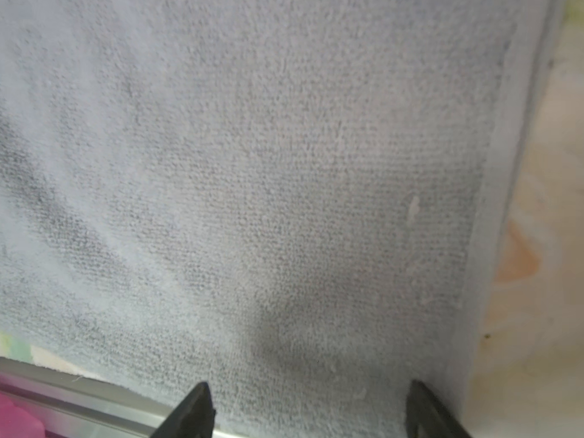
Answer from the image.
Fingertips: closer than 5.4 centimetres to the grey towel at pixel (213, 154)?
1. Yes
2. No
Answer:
2
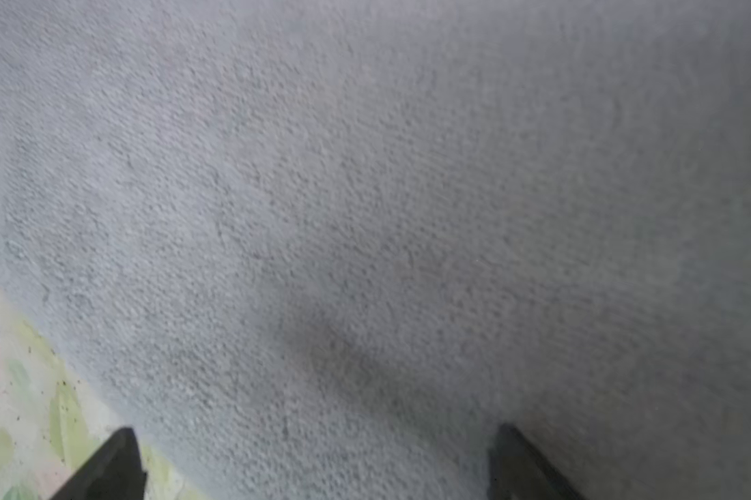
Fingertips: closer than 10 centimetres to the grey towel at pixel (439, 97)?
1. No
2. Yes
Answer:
2
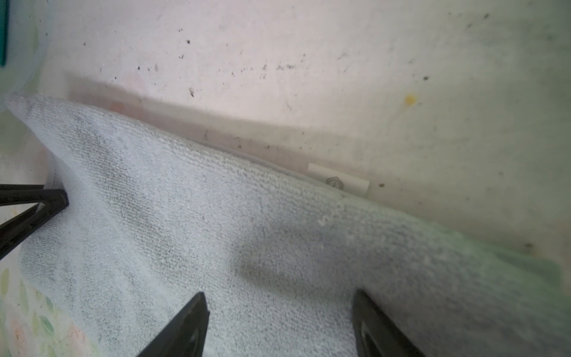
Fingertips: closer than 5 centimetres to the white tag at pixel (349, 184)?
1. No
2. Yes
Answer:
1
